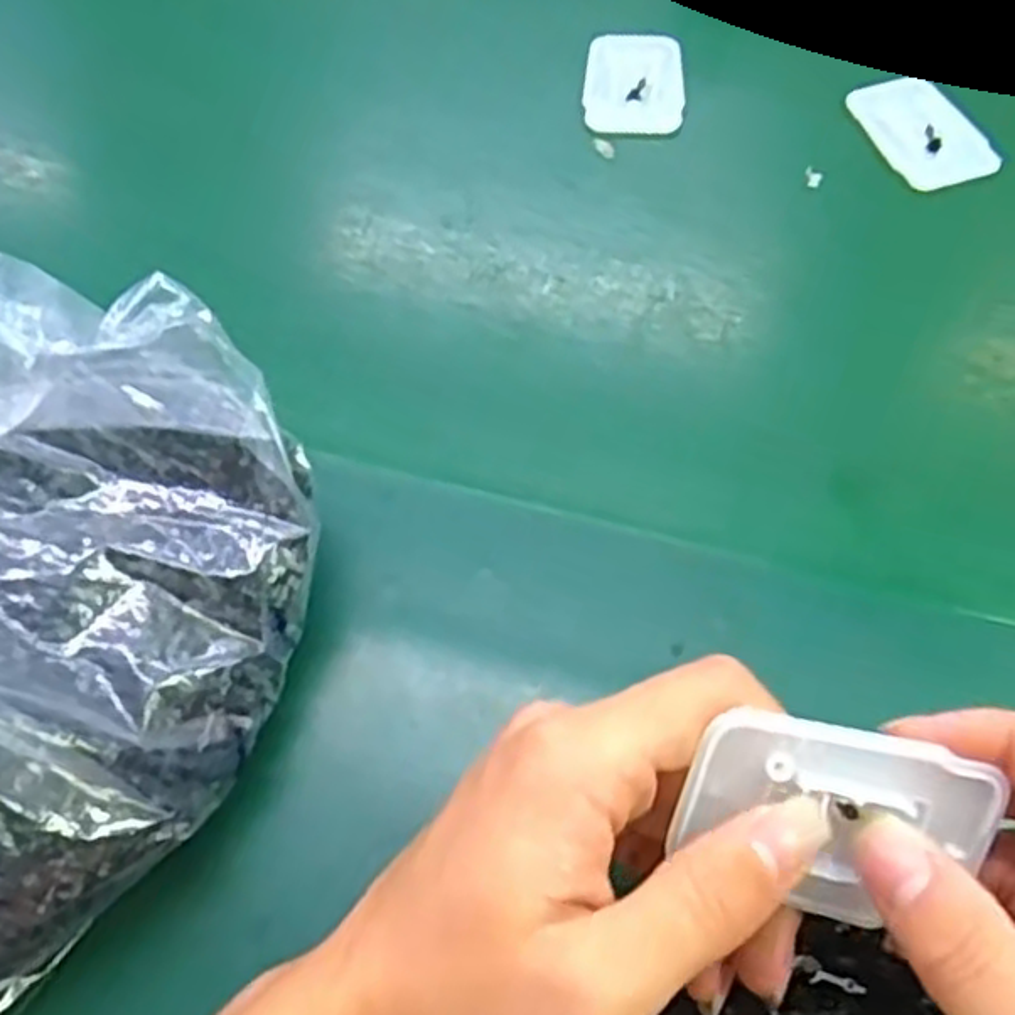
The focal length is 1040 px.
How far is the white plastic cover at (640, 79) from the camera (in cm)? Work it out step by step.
Edge pixels: (582, 88), (685, 88)
Real size ~ 4.8 cm
Size in pixels = 685 - 582 = 103 px
Distance = focal length * real size / size in pixels = 1040 * 4.8 / 103 = 48.5 cm
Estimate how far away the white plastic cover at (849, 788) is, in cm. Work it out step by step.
Edge pixels: (687, 777), (985, 860)
Real size ~ 6.8 cm
Size in pixels = sqrt((985 - 687)**2 + (860 - 777)**2) = 309 px
Distance = focal length * real size / size in pixels = 1040 * 6.8 / 309 = 22.9 cm
